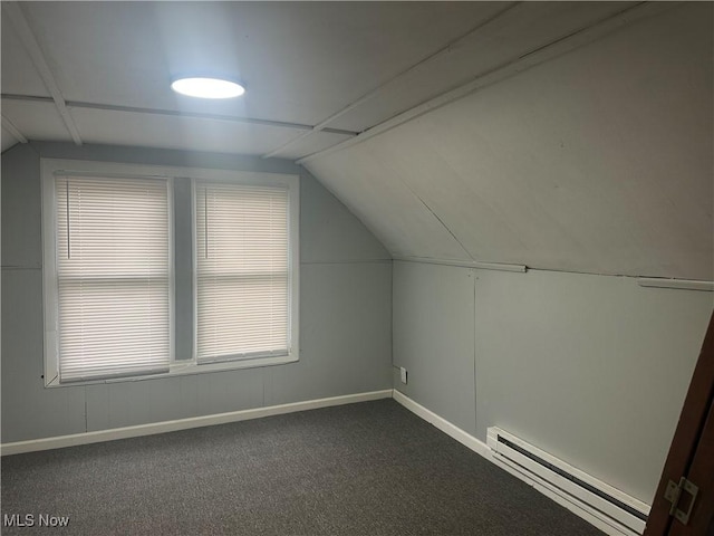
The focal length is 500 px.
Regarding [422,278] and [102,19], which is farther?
[422,278]

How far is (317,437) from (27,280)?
7.73 ft

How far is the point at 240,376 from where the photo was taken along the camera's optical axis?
4.17 metres

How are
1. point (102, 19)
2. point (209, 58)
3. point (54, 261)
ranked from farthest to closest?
point (54, 261) → point (209, 58) → point (102, 19)

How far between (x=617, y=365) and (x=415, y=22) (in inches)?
79.0

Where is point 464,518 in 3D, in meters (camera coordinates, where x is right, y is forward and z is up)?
(0.59, 2.74, -1.37)

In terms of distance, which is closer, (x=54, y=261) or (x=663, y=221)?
(x=663, y=221)

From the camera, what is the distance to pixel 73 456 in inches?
137

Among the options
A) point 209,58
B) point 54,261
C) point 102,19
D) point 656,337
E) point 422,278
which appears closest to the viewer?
point 102,19

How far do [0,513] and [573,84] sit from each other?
351 centimetres

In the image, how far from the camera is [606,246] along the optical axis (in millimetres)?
2455

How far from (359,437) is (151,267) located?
2.06m

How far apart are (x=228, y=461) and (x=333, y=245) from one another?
6.42 ft

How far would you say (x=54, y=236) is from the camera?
354 cm

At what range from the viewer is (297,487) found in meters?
3.07

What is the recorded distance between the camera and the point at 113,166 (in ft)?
12.0

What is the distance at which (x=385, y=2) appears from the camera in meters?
1.45

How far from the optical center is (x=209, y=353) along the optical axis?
160 inches

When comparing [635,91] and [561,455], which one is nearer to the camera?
[635,91]

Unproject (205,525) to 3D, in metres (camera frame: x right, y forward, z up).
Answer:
(-0.81, 2.68, -1.38)

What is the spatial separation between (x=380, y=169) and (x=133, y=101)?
5.08ft

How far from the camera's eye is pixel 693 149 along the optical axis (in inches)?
66.7

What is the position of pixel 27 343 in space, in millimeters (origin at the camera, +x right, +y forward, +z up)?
(-2315, 3506, -529)
